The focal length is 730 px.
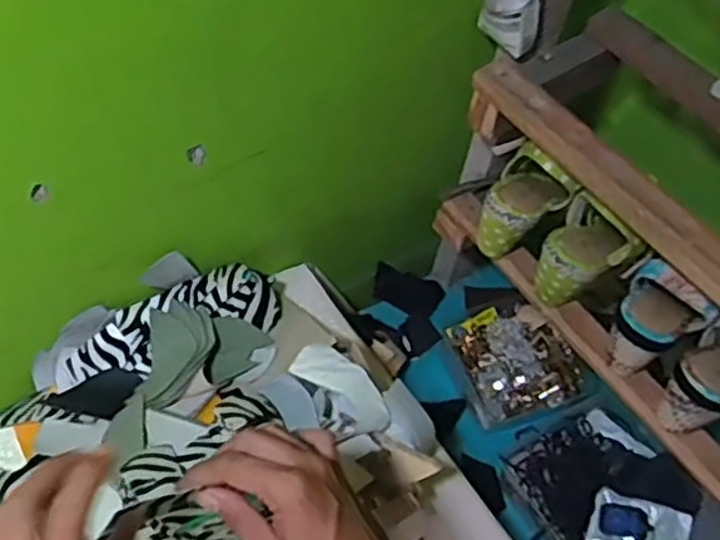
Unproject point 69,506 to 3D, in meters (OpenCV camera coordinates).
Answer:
(-0.138, 0.112, 0.338)

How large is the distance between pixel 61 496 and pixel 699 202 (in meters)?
0.934

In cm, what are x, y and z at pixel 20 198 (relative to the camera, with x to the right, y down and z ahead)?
(-30.6, -6.5, 63.1)

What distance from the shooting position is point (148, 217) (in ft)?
2.377

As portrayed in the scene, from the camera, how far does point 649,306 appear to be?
757mm

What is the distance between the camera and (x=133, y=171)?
26.57 inches

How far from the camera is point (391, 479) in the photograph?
0.717 m

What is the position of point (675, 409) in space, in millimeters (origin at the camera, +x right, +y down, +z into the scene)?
(287, 127, 715)

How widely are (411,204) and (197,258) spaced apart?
38.2 centimetres

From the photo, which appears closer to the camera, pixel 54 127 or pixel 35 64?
pixel 35 64

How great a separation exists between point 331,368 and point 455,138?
38.9cm

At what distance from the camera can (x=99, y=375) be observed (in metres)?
0.786

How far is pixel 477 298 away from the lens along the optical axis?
3.664ft

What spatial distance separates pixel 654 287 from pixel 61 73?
57.5 cm

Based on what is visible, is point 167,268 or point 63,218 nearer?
point 63,218

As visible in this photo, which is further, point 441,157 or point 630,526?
point 441,157

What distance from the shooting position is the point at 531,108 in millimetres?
720

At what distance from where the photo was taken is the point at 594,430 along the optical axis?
0.975 m

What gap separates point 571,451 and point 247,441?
0.600 m

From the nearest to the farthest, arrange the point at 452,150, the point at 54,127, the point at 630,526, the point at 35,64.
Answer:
1. the point at 35,64
2. the point at 54,127
3. the point at 630,526
4. the point at 452,150

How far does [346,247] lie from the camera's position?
1.141m

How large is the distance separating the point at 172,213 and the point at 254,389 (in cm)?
20.1

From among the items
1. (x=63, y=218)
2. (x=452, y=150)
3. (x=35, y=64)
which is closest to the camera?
(x=35, y=64)
